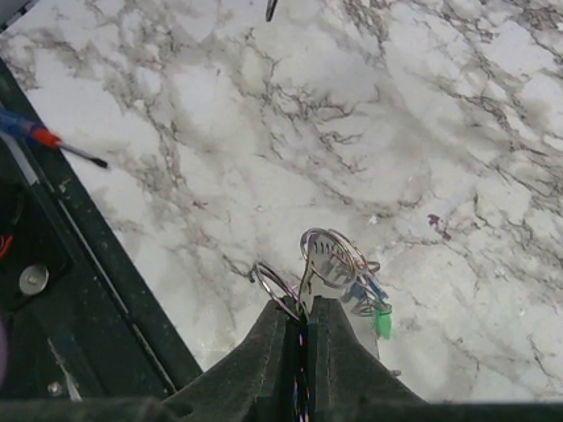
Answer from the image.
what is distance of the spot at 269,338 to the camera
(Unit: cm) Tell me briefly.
It's about 10.6 cm away.

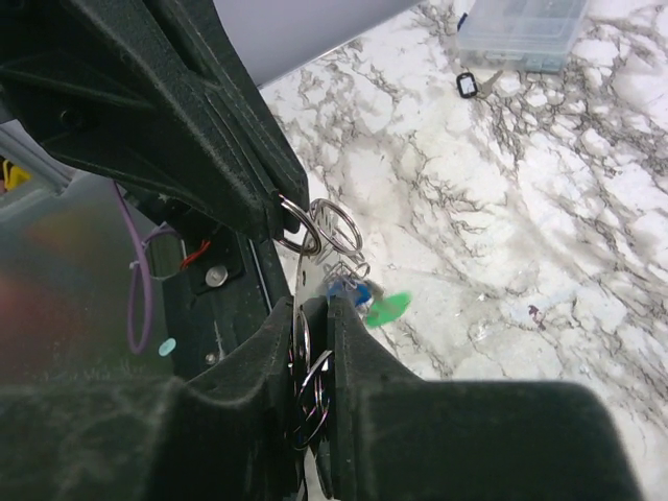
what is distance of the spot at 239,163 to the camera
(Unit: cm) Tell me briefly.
It's about 8.6 cm away.

